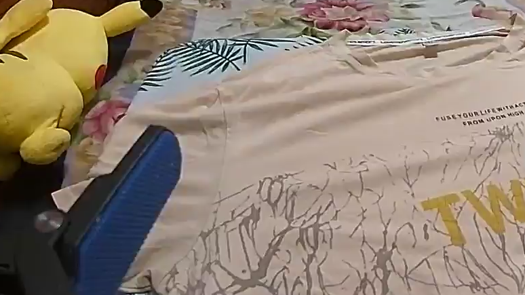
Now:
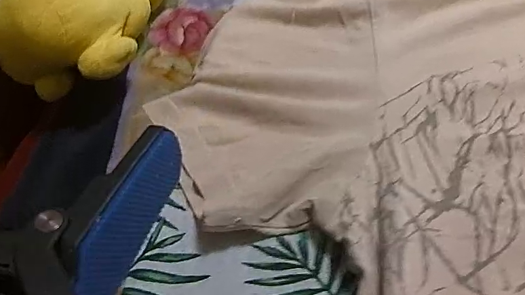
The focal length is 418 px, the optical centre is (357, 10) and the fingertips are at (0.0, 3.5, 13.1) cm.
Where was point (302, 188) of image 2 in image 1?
[148, 262]
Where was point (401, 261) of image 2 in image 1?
out of view
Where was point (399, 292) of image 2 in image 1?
out of view
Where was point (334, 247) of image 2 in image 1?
out of view
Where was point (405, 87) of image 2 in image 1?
[239, 187]
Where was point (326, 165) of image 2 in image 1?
[165, 246]
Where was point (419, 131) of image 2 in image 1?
[242, 224]
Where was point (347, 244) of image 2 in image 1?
out of view
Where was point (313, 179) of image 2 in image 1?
[155, 255]
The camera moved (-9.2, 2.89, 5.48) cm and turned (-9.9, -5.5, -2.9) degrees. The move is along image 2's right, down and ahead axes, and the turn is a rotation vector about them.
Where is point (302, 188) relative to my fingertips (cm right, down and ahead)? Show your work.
Match in image 1: (148, 262)
Lens distortion: too large to triangulate
Estimated depth ≈ 18.5 cm
Right of the camera ≈ -2.6 cm
Down from the camera ≈ 8.5 cm
Offset = (right, down, depth) - fingertips = (-2.6, 8.5, 18.5) - (0.0, 3.5, 13.1) = (-2.6, 5.0, 5.4) cm
Between the fingers? no
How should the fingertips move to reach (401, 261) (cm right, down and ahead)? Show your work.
Match in image 1: out of view, so can't triangulate
Estimated depth ≈ 15.4 cm
Right of the camera ≈ 1.9 cm
Down from the camera ≈ 10.7 cm
Offset = (right, down, depth) - fingertips = (1.9, 10.7, 15.4) - (0.0, 3.5, 13.1) = (1.9, 7.2, 2.3) cm
Between the fingers? no
